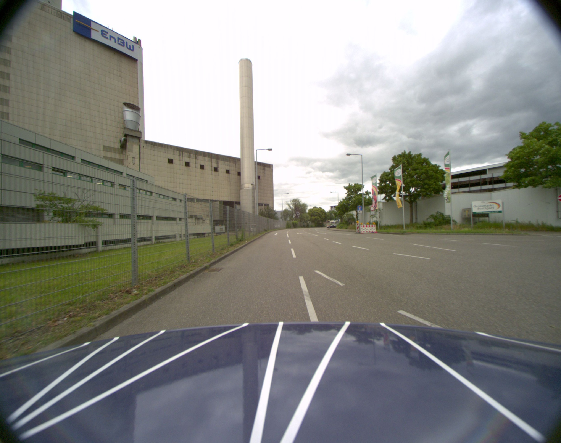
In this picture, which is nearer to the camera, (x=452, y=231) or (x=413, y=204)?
(x=452, y=231)

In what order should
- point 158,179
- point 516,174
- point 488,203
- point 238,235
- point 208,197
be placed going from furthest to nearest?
point 208,197 > point 158,179 > point 488,203 > point 516,174 > point 238,235

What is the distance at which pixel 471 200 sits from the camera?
947 inches

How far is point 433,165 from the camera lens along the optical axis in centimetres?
2555

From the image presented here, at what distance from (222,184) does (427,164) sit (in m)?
63.7

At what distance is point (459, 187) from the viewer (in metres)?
73.8

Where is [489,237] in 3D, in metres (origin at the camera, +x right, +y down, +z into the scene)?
(15.12, 1.02, 14.34)

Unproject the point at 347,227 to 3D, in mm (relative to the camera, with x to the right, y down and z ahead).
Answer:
(14584, 828, 43479)

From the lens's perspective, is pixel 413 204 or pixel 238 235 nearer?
pixel 238 235

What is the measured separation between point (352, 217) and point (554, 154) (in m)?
32.8

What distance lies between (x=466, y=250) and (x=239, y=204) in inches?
2947

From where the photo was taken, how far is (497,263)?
259 inches

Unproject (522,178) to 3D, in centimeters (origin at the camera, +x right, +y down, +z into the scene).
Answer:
(2223, -419, 1820)

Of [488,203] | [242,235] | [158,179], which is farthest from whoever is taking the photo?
[158,179]

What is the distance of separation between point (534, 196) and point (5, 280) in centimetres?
3676

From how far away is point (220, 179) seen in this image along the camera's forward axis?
73324 mm

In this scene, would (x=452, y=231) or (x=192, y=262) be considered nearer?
(x=192, y=262)

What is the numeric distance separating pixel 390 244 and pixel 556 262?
6209mm

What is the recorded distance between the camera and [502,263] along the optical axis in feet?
21.5

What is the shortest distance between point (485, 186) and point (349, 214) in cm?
4889

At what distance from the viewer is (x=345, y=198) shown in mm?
42232

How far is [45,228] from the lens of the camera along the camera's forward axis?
13314 millimetres

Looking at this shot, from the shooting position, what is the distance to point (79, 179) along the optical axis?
2135 cm
